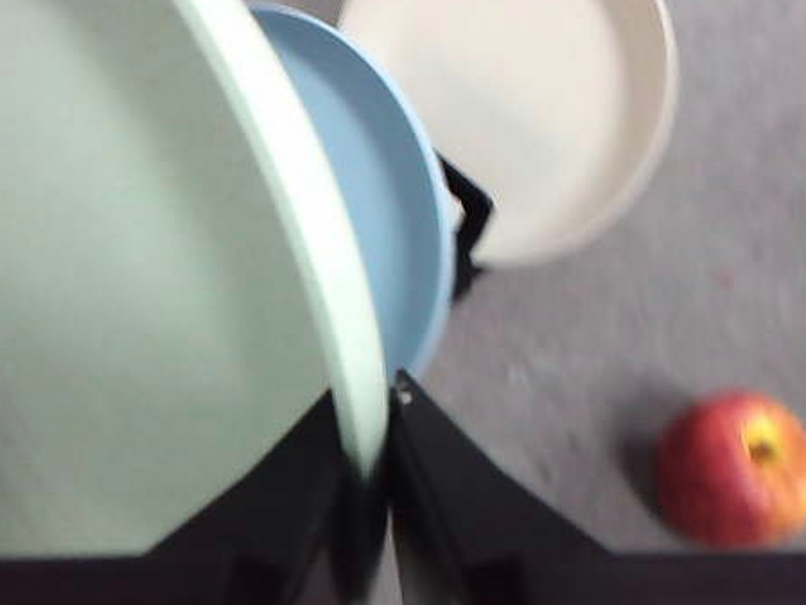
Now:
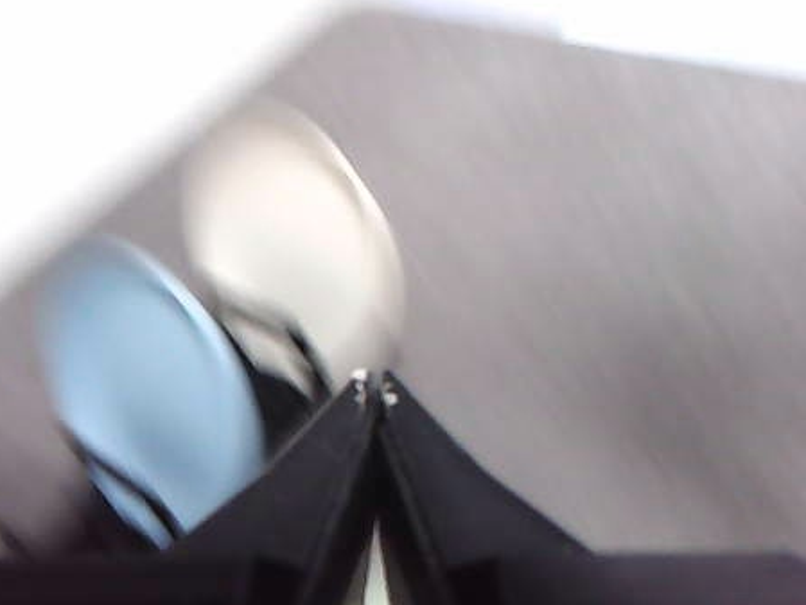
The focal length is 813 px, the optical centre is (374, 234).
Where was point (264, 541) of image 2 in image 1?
on the gripper
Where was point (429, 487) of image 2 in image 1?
on the gripper
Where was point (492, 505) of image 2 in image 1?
on the gripper
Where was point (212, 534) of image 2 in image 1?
on the gripper
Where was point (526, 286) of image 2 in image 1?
[742, 228]
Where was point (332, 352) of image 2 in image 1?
[507, 251]
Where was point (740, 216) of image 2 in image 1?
out of view
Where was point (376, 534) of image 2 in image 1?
on the gripper
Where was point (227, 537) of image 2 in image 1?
on the gripper
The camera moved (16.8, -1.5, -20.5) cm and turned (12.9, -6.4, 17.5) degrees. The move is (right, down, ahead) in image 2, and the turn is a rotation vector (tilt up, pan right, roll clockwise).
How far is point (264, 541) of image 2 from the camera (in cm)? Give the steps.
Same point in image 1: it moves with the camera, so can't triangulate
Depth ≈ 8.1 cm
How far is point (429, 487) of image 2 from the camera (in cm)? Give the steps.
Same point in image 1: it moves with the camera, so can't triangulate
Depth ≈ 9.2 cm
